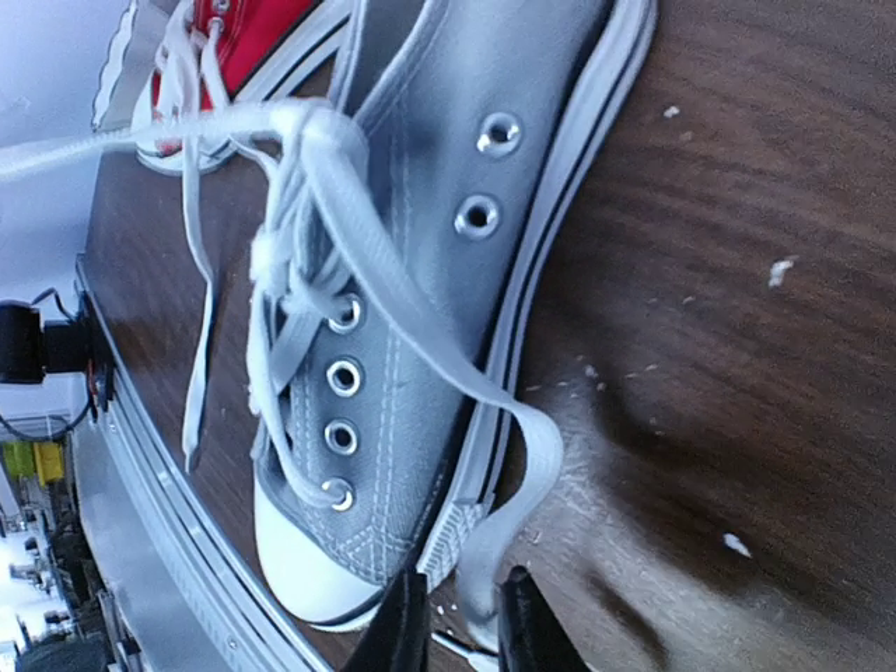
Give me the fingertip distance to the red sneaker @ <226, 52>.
229 millimeters.
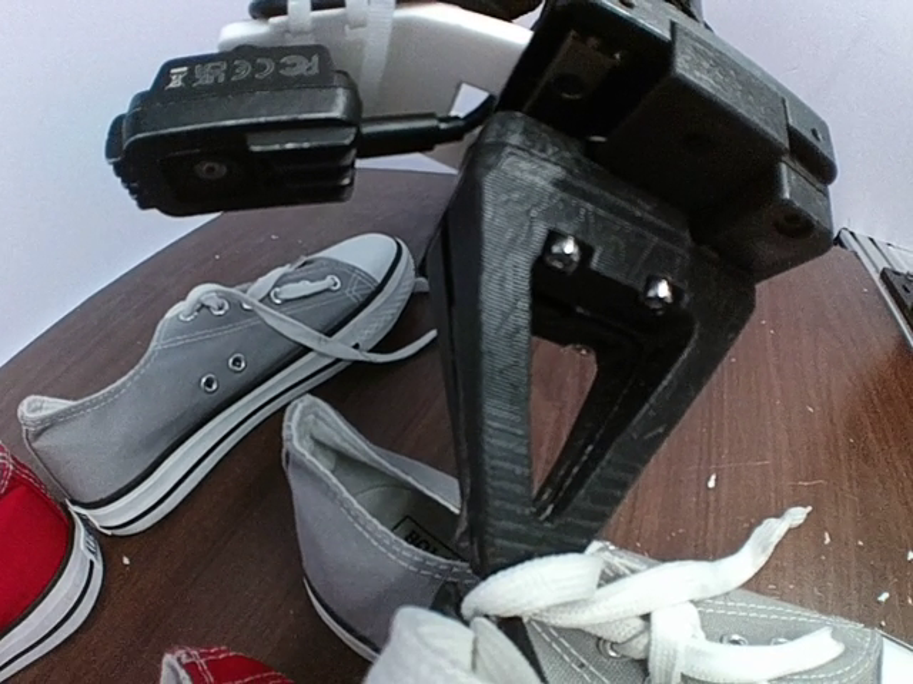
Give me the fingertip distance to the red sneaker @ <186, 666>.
65 millimeters.
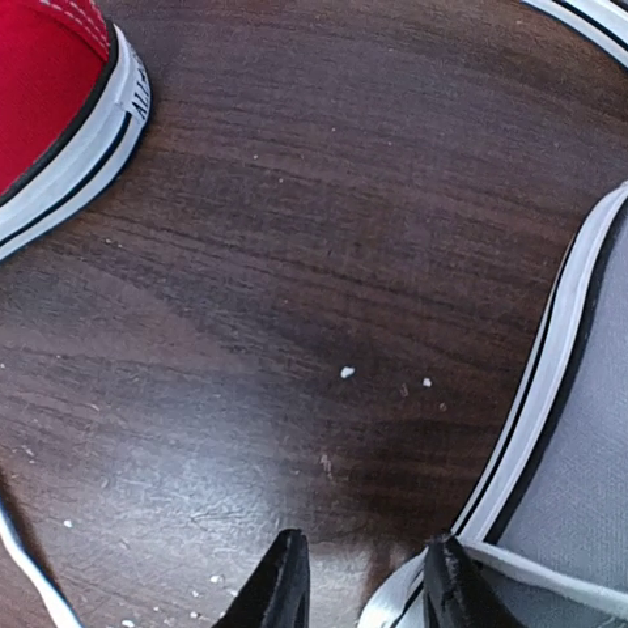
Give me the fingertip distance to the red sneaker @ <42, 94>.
132 millimeters.
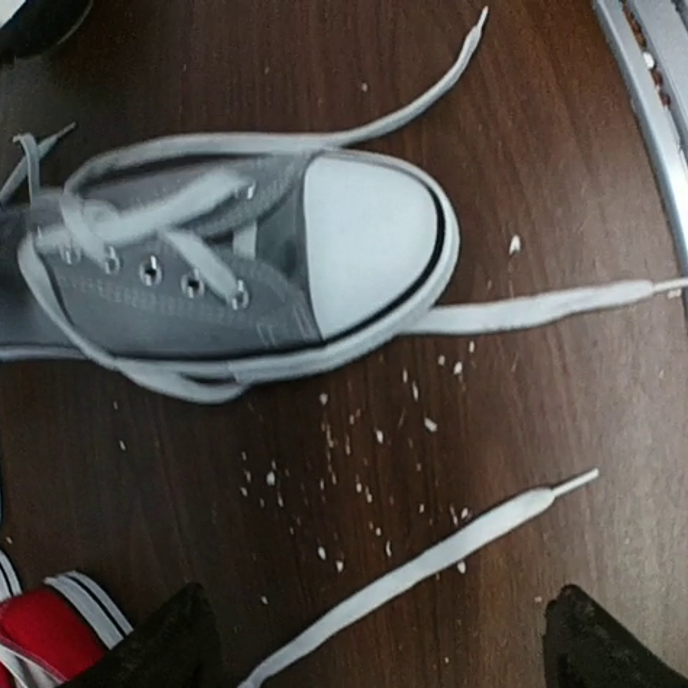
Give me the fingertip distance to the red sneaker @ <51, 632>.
223 millimeters.
